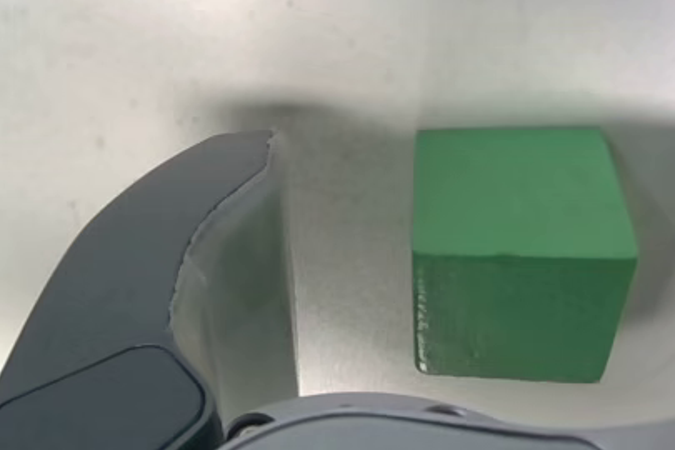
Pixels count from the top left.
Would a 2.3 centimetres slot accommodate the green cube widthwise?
No.

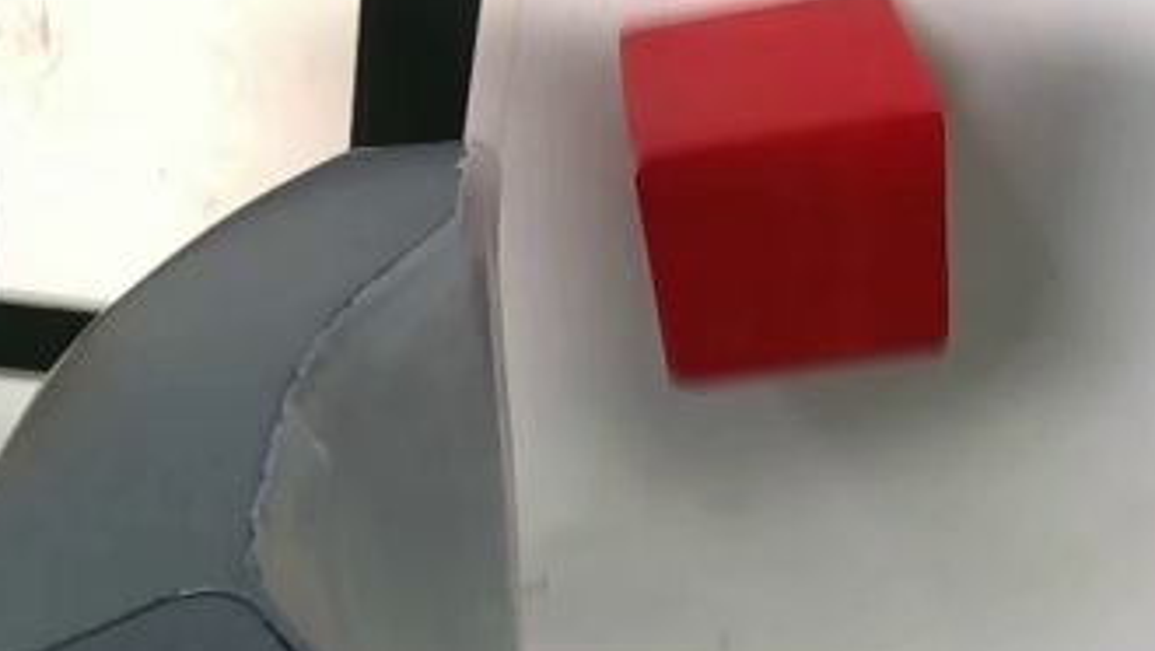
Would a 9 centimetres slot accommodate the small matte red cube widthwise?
Yes.

